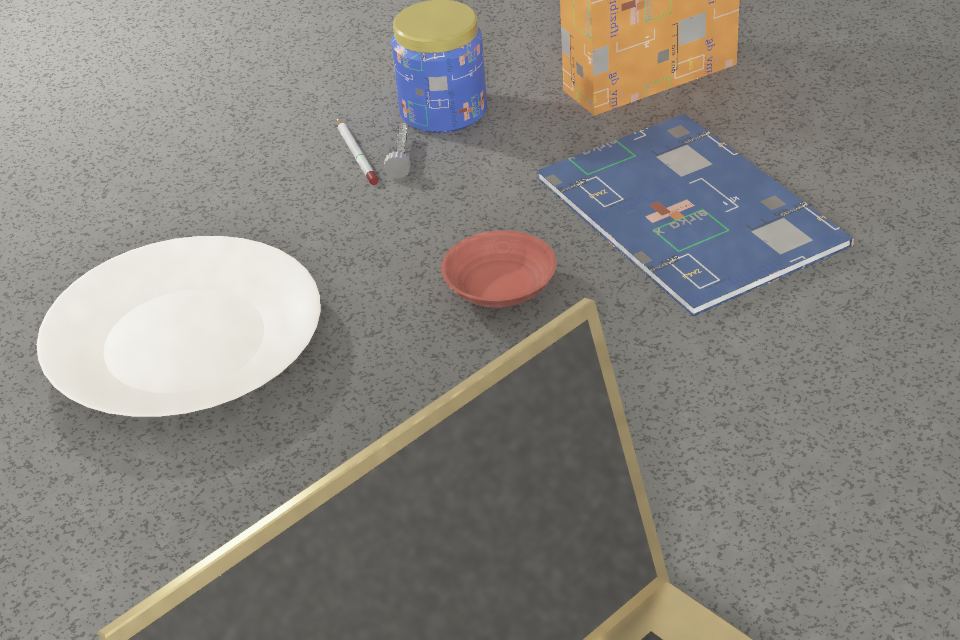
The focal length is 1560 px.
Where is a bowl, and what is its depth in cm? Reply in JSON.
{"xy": [498, 268], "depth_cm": 129.2}
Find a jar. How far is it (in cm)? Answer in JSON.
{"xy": [439, 66], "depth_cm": 141.4}
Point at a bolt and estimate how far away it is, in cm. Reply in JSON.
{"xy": [398, 158], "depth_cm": 139.7}
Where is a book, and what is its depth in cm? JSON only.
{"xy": [693, 213], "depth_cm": 132.5}
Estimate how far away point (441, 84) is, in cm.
142.6
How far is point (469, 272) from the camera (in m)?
1.287
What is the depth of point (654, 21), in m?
1.443
